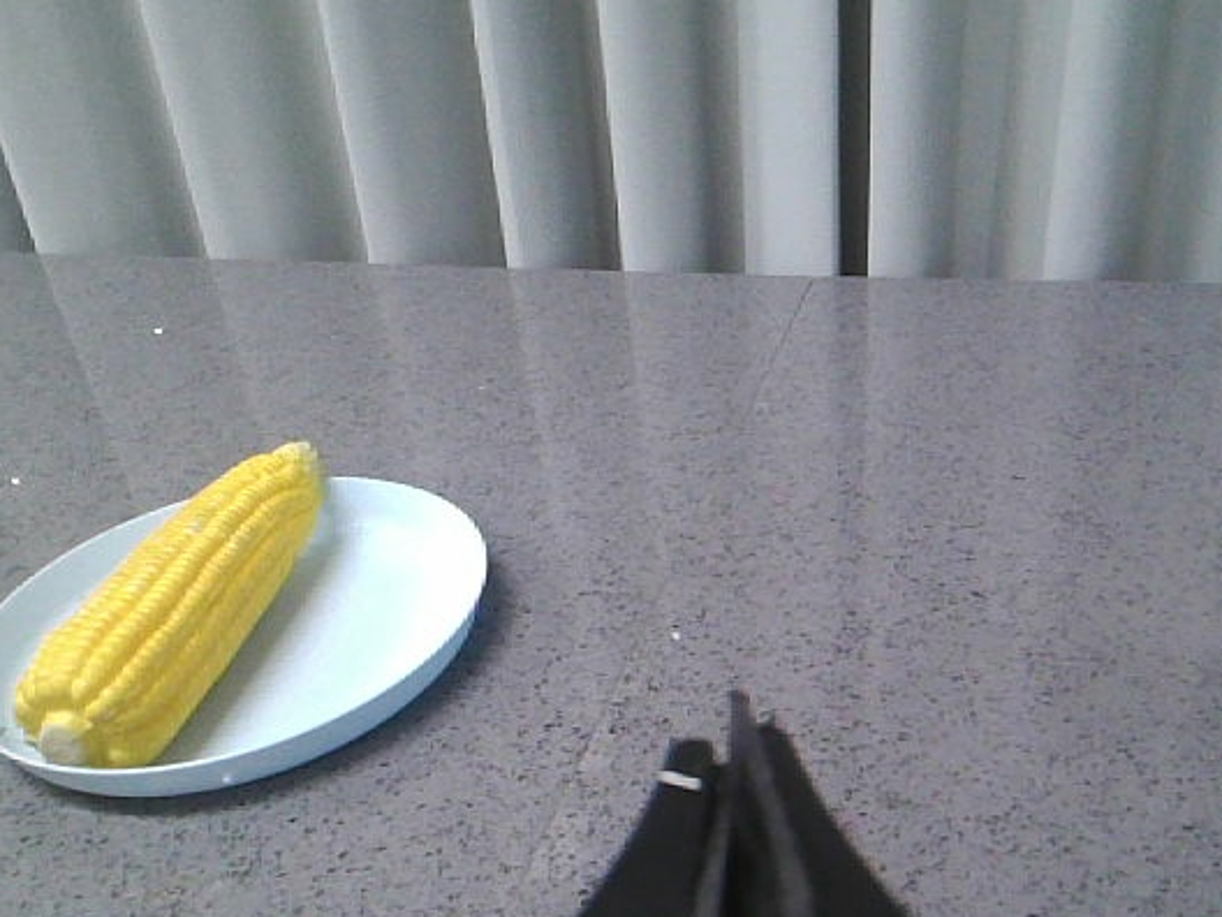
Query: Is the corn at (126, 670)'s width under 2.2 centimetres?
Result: no
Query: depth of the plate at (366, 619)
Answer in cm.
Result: I'd say 44.2 centimetres.
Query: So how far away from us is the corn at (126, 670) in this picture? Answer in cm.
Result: Roughly 35.9 centimetres.
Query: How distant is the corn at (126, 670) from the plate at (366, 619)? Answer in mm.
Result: Somewhere around 97 millimetres.
